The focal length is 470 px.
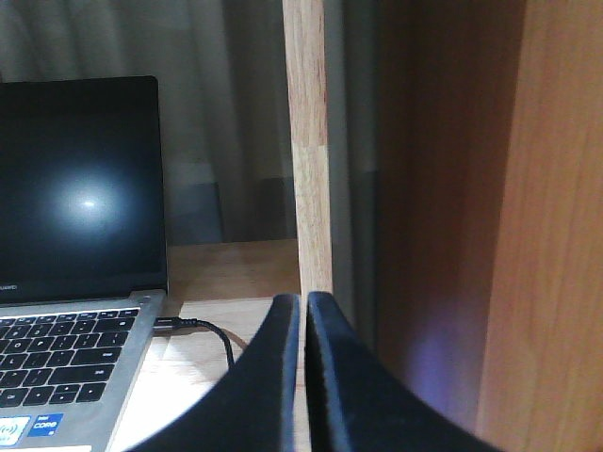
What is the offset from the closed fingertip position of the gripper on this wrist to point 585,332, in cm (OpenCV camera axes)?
(18.5, 5.0, 19.0)

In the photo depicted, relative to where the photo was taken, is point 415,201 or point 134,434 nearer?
point 134,434

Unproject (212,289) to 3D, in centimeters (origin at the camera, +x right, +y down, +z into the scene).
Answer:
(-9.5, 8.2, 49.1)

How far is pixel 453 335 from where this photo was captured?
49.3 cm

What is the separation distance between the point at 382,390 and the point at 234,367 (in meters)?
0.025

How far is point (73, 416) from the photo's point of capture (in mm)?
328

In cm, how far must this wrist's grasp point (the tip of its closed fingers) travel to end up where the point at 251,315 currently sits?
33.4

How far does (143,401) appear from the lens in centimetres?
35.2

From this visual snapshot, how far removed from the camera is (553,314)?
1.099 ft

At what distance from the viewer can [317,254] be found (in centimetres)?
27.9

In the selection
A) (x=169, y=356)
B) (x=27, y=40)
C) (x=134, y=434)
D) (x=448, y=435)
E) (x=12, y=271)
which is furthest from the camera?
(x=27, y=40)

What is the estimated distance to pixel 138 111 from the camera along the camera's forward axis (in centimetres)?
47.7

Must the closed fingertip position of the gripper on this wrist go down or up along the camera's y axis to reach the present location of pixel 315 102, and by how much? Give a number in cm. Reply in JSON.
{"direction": "up", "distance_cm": 8.9}

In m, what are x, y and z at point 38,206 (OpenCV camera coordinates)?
(-0.263, -0.005, 0.465)

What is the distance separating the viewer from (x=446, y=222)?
1.554 ft

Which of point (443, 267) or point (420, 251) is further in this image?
point (420, 251)

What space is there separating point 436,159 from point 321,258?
25.7cm

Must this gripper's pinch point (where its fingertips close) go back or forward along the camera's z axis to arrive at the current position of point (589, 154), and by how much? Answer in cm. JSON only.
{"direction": "forward", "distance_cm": 16.3}

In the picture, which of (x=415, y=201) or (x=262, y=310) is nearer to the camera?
(x=262, y=310)

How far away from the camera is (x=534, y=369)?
362 millimetres

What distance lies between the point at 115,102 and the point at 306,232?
0.305 metres

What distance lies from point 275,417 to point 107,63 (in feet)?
1.926

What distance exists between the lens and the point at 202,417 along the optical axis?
0.065 metres

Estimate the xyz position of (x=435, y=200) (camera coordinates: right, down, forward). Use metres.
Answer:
(0.140, -0.012, 0.496)

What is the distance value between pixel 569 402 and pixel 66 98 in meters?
0.516

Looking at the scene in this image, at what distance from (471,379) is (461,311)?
0.221ft

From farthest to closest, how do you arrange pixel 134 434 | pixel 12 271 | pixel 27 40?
pixel 27 40
pixel 12 271
pixel 134 434
